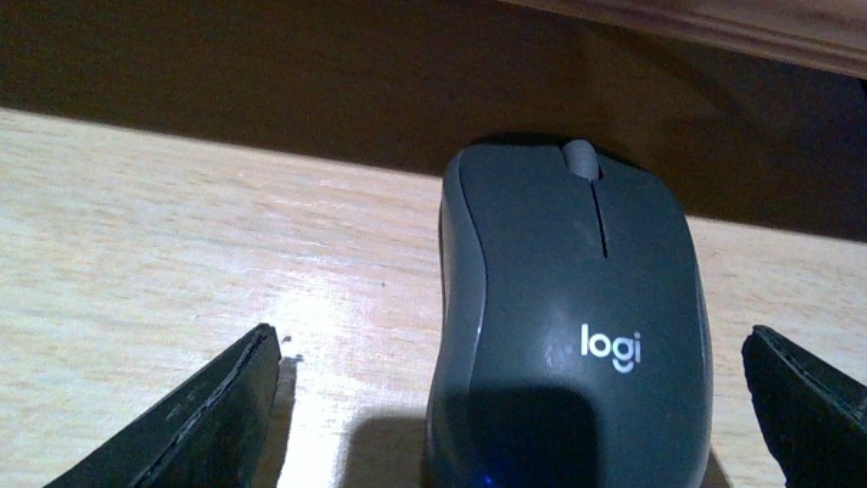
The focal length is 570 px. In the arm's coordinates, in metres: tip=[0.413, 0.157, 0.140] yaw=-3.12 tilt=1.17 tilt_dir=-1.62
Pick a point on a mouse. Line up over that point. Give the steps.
Mouse: at (569, 416)
Going straight down, the gripper lands at: (504, 347)
Offset right in the picture: about 0.011 m
Offset up in the picture: about -0.012 m
Picture right, in the arm's axes = (cos(yaw), sin(yaw)) = (cos(-3.12), sin(-3.12)) = (-1.000, -0.022)
Picture up, in the arm's axes = (-sin(yaw), cos(yaw)) = (0.022, -1.000)
Move = offset right * picture right + offset up * picture up = 0.011 * (-1.000, -0.022) + (-0.012) * (0.022, -1.000) = (-0.011, 0.012) m
Target = tip + move = (0.413, 0.157) + (-0.011, 0.012) = (0.402, 0.169) m
Distance to move = sqrt((-0.011)^2 + 0.012^2) = 0.016 m
Lined up already (within 0.02 m)? 0.016 < 0.02, so yes
